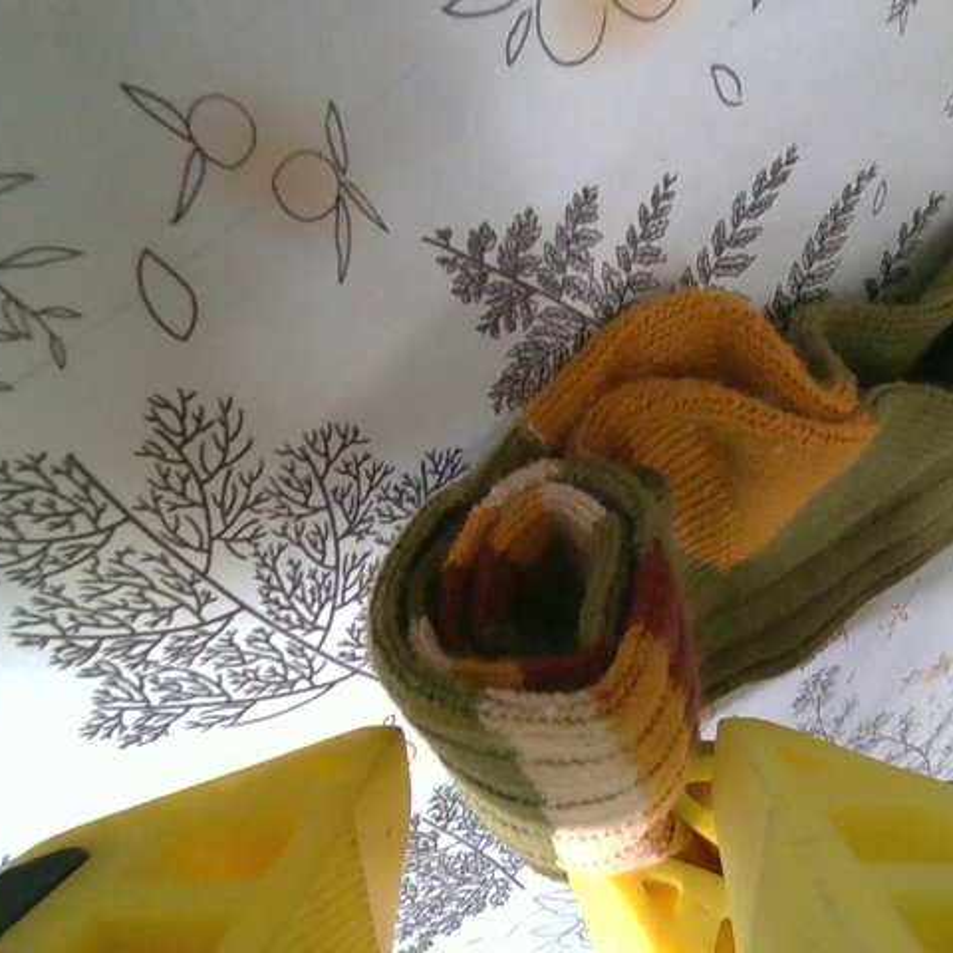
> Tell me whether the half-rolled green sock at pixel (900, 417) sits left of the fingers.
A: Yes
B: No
B
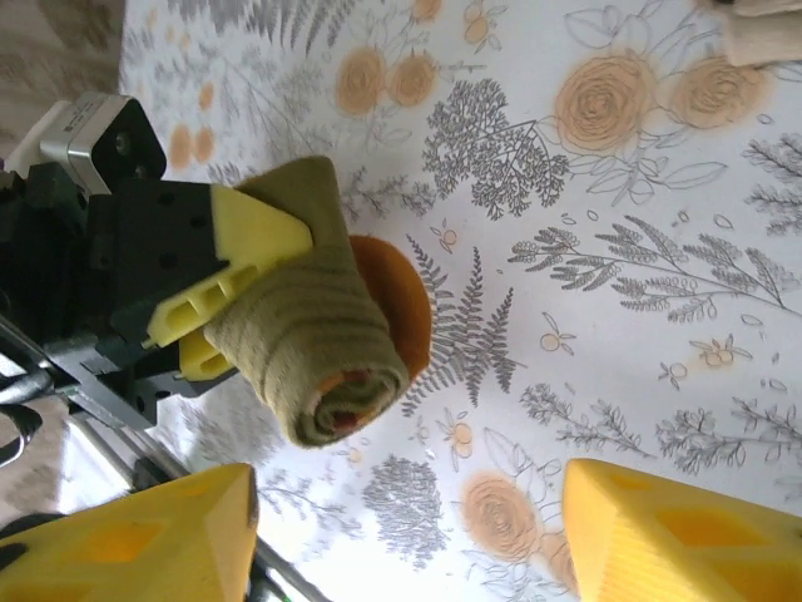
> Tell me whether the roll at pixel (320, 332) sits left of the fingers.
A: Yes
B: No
A
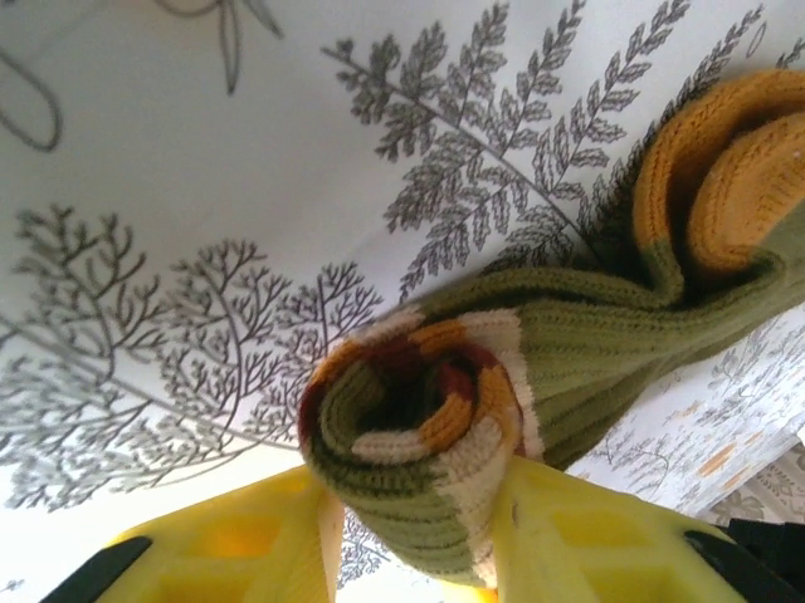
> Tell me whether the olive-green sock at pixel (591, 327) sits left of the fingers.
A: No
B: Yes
A
